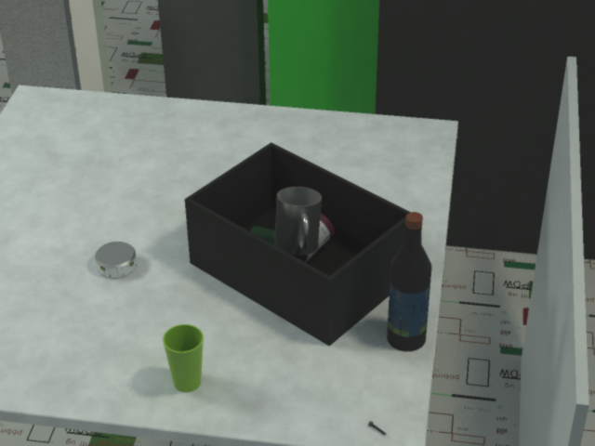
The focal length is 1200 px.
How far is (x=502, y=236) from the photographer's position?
374.0 cm

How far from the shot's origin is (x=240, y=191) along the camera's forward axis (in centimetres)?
253.8

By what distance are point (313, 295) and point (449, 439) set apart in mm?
1074

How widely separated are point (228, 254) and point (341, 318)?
0.27 meters

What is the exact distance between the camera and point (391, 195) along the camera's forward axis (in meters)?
2.69

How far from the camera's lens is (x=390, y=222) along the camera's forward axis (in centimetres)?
241.7

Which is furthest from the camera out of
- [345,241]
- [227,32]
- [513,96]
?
[227,32]

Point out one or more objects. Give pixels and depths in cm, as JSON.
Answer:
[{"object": "cup", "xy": [184, 356], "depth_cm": 216.0}, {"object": "mug", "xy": [297, 220], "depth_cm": 234.3}]

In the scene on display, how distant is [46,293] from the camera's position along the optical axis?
2451 mm

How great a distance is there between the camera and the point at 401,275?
2199mm

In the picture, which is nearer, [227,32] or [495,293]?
[495,293]

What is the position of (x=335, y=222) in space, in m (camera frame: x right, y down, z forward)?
(0.079, -0.001, 2.538)

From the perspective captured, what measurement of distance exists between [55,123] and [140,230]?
48.8cm

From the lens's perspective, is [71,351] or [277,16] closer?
[71,351]

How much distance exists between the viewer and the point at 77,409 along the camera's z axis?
2.20m

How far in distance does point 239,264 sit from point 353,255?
27.1 centimetres

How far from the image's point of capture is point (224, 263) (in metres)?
2.43

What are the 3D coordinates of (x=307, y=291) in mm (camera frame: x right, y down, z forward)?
(19, 130, 2283)
